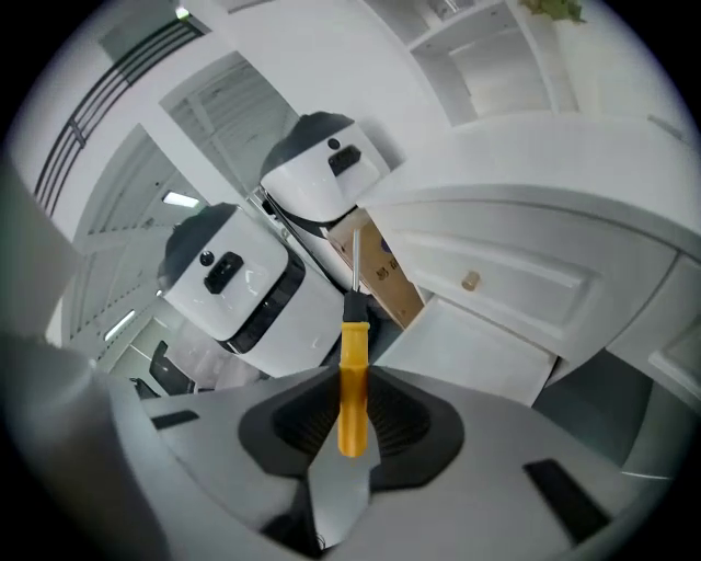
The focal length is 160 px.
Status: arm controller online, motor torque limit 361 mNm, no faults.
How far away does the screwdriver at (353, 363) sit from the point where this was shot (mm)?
Maybe 99 millimeters.
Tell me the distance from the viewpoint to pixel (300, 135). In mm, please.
Its depth is about 505 millimeters.
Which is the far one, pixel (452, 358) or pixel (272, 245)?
Pixel (272, 245) is further away.
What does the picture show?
A gripper holds a yellow-handled screwdriver in a bright white room with cabinets, a cardboard box and two white robot-like machines.
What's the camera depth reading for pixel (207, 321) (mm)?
Roughly 519 millimeters.
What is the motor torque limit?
The motor torque limit is 361 mNm.
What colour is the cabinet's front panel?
The cabinet's front panel is white.
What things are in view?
Screwdriver, gripper, white cabinets, cardboard box, two white machines, railing, ceiling lights, green leaves.
